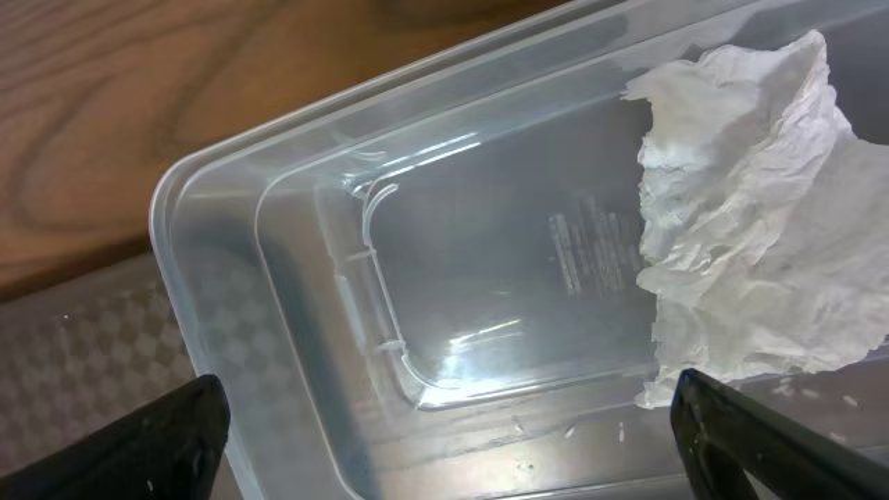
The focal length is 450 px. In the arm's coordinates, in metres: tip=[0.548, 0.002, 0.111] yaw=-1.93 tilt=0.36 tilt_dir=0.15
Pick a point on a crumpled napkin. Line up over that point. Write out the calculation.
Crumpled napkin: at (750, 238)
Spot straight below the gripper: (487, 296)
Gap right in the picture ≈ 0.091 m
Gap up in the picture ≈ 0.033 m
Picture right, in the arm's axes = (cos(yaw), sin(yaw)) = (cos(-1.93), sin(-1.93)) = (-0.352, -0.936)
Picture up, in the arm's axes = (-sin(yaw), cos(yaw)) = (0.936, -0.352)
Move = gap right × picture right + gap up × picture up = 0.091 × (-0.352, -0.936) + 0.033 × (0.936, -0.352) = (-0.001, -0.097) m
Target = tip + move = (0.548, 0.002) + (-0.001, -0.097) = (0.547, -0.095) m
Length of the move = √((-0.001)² + (-0.097)²) = 0.097 m
Lined up already (within 0.02 m)? 0.097 ≥ 0.02, so no
